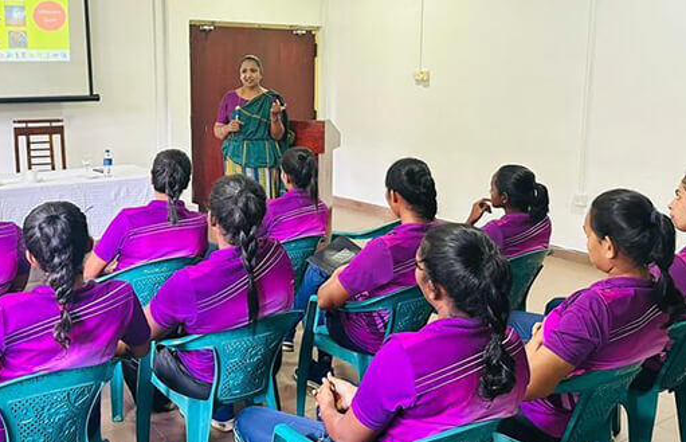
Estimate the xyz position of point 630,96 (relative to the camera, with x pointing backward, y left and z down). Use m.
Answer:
(-5.49, -2.16, -0.94)

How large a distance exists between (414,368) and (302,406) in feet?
4.88

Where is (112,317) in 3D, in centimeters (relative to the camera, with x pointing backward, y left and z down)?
(-183, 61, 26)

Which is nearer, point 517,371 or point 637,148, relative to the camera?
point 517,371

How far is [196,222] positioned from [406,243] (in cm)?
91

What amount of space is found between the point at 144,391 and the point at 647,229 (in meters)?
1.68

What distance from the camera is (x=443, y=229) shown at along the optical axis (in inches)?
62.5

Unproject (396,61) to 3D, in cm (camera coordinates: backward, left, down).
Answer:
(-735, -55, -165)

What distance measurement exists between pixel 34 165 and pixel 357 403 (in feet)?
18.2

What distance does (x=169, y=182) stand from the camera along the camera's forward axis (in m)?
2.85

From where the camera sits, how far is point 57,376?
172 centimetres

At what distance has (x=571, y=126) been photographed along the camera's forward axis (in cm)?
591

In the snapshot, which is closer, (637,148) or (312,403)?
(312,403)

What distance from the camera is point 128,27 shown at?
6.75 metres

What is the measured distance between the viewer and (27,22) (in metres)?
5.96

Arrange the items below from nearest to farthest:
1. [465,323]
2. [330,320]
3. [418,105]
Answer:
[465,323]
[330,320]
[418,105]

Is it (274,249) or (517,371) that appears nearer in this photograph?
(517,371)

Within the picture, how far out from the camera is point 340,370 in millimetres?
3550

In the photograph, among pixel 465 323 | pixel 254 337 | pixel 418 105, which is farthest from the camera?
pixel 418 105

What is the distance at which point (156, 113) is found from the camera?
709cm

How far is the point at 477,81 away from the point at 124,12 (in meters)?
3.42

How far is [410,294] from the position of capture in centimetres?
253

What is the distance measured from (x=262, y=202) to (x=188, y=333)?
1.54 feet
